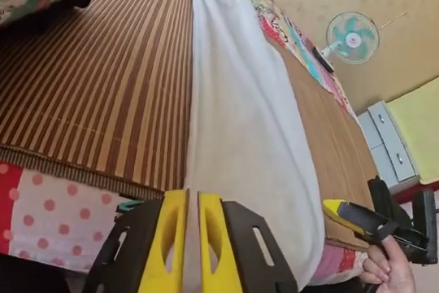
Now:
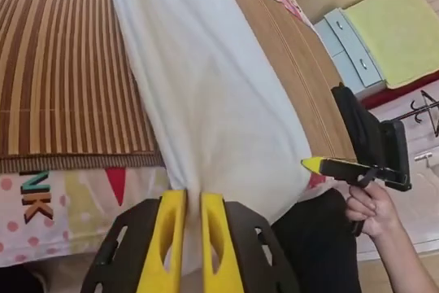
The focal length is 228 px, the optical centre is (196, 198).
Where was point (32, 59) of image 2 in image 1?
[142, 104]
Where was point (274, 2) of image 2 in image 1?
[326, 92]
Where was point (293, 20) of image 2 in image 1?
[340, 111]
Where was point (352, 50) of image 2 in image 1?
[390, 143]
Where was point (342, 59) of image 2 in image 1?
[380, 152]
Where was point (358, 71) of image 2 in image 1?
[394, 165]
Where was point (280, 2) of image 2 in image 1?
[331, 93]
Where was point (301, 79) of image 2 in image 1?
[342, 169]
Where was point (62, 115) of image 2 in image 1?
[161, 160]
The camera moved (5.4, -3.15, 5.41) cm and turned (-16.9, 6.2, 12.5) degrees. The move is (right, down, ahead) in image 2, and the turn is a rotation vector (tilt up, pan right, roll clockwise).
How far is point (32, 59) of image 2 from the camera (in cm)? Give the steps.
Match in image 1: (142, 104)
Lens distortion: too large to triangulate
Depth by eye: about 21.6 cm
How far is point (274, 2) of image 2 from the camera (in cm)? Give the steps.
Match in image 1: (326, 92)
Lens distortion: too large to triangulate
Depth by eye: about 103.9 cm
